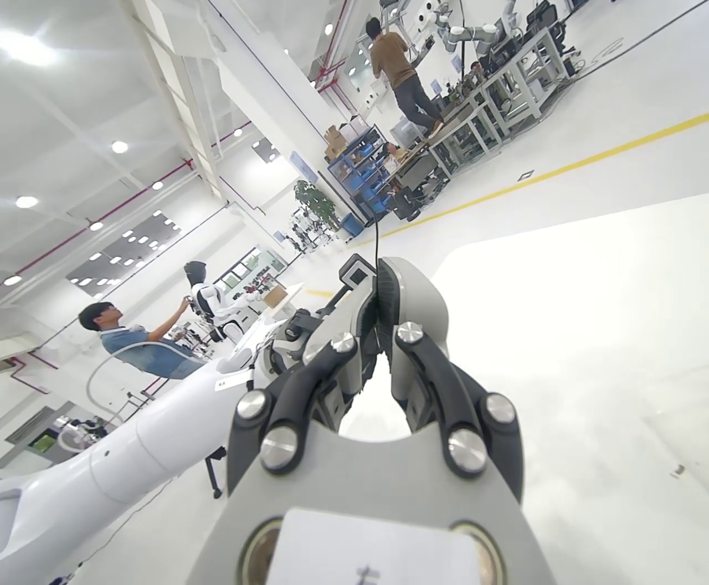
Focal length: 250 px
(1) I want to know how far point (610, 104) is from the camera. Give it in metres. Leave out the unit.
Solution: 2.255
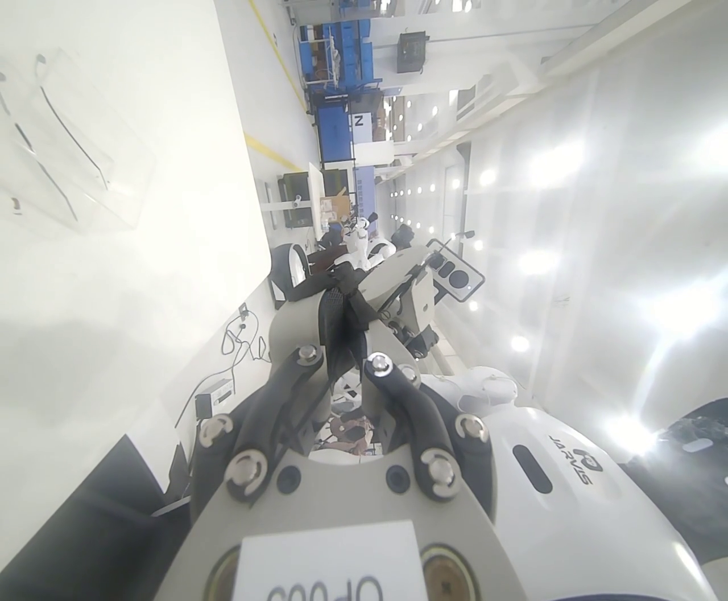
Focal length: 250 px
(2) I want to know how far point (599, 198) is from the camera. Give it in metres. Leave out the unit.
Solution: 3.414
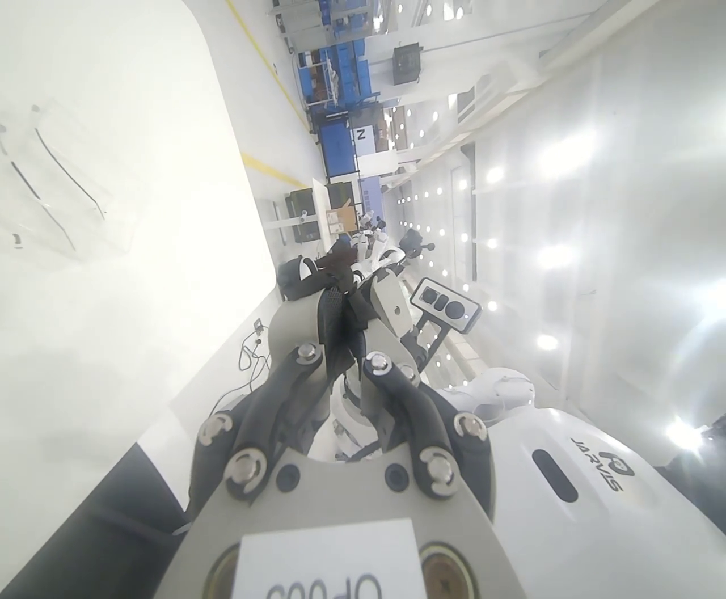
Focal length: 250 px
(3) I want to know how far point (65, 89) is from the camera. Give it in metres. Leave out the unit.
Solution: 0.253
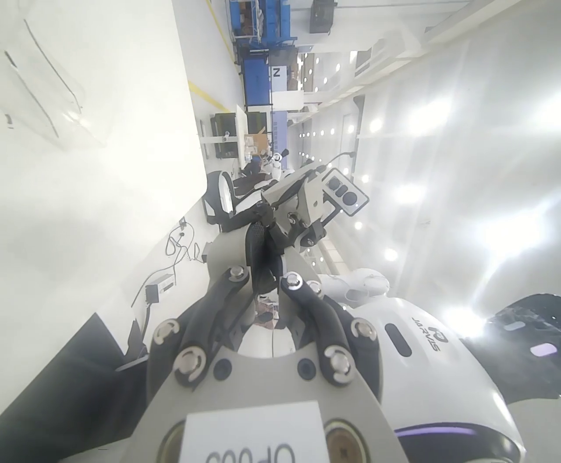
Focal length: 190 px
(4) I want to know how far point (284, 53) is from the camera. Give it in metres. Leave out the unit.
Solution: 5.495
